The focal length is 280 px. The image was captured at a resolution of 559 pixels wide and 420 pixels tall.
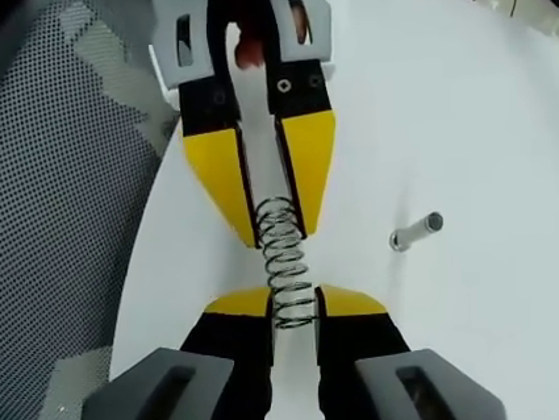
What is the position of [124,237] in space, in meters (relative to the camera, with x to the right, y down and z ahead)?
(-0.139, 0.029, 0.223)

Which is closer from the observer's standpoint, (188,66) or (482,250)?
(188,66)

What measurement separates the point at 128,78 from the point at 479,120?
341mm

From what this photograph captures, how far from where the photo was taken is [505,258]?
18.1cm

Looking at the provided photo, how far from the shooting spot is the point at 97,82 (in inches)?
6.70

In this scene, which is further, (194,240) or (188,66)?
(194,240)

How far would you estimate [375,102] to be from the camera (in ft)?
0.762

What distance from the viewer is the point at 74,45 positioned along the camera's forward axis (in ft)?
0.459

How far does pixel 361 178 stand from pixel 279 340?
5.32 inches

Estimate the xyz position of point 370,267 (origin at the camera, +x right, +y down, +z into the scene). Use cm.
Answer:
(6.4, 4.3, 19.0)

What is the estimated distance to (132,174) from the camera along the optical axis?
0.734ft

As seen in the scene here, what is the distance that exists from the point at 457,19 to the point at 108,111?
1.509 feet

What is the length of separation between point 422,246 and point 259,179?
0.448ft

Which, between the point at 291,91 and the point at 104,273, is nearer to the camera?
the point at 291,91

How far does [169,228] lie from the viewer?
0.675 feet

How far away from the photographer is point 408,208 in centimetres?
20.1

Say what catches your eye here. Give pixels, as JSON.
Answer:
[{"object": "spring", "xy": [286, 266]}]

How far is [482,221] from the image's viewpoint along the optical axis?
7.61 inches
